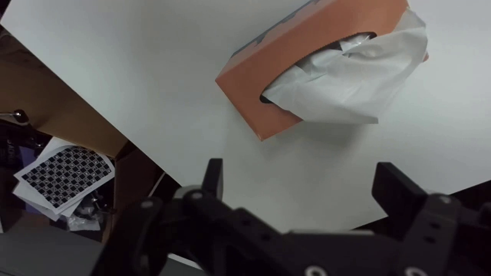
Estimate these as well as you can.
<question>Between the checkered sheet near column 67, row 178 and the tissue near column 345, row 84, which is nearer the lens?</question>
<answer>the tissue</answer>
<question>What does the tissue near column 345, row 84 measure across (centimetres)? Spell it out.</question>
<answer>sixteen centimetres</answer>
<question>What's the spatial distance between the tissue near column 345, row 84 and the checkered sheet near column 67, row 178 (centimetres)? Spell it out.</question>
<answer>one hundred sixteen centimetres</answer>
